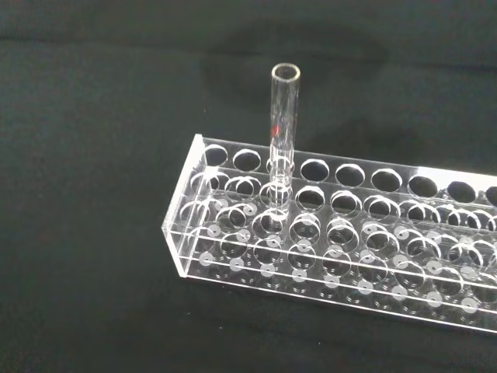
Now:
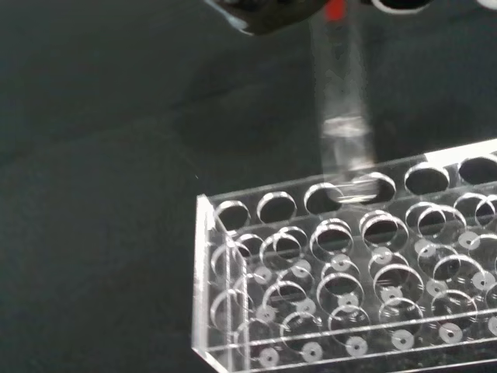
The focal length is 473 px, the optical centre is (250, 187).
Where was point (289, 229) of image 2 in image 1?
[251, 178]
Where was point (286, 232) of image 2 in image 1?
[248, 179]
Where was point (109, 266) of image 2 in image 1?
[115, 160]
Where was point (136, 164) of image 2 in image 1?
[158, 89]
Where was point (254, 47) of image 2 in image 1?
[283, 27]
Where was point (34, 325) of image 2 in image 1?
[47, 183]
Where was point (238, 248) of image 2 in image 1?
[211, 179]
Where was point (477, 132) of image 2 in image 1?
[416, 157]
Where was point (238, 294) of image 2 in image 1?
[201, 206]
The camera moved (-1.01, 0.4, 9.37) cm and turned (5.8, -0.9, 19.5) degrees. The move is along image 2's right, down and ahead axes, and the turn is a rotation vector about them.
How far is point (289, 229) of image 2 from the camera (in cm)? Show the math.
Same point in image 1: (251, 178)
Lens distortion: small
With the camera's turn undone = (251, 178) rotated by (-5.8, 0.9, -19.5) degrees = (263, 224)
Parallax in x = 263 − 289 = -26 px
Pixels from centre = 263 − 250 = 13 px
Depth = (focal length × move right − pixels from centre × move ahead) / parallax = (473 × (-1.01) − 13 × 9.37) / (-26) = (-477.73 − 121.81) / (-26) = -599.54 / (-26) = 23.1 cm
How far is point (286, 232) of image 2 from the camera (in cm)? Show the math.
Same point in image 1: (248, 179)
Lens distortion: small
With the camera's turn undone = (248, 179) rotated by (-5.8, 0.9, -19.5) degrees = (261, 226)
Parallax in x = 261 − 286 = -25 px
Pixels from centre = 261 − 250 = 11 px
Depth = (focal length × move right − pixels from centre × move ahead) / parallax = (473 × (-1.01) − 11 × 9.37) / (-25) = (-477.73 − 103.07) / (-25) = -580.8 / (-25) = 23.2 cm
